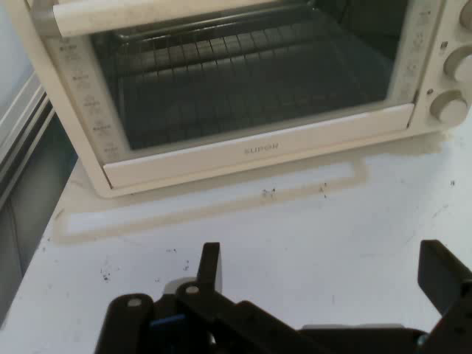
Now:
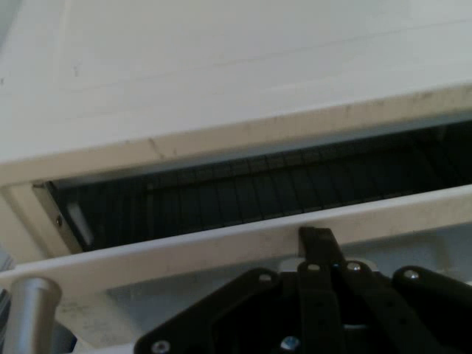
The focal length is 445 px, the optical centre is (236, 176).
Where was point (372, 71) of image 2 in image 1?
out of view
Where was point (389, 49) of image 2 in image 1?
out of view
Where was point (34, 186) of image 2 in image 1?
out of view
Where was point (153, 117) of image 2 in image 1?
out of view
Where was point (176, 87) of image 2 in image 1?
out of view
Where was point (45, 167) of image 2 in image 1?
out of view
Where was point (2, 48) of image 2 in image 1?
out of view
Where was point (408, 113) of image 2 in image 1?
out of view
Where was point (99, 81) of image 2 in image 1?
out of view
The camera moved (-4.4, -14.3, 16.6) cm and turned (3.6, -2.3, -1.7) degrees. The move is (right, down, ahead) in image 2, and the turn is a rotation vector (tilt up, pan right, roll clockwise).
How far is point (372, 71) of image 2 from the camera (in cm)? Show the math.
In image 1: out of view, so can't triangulate
Estimated depth ~ 24.0 cm
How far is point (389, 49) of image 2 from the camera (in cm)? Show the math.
In image 1: out of view, so can't triangulate
Estimated depth ~ 25.4 cm
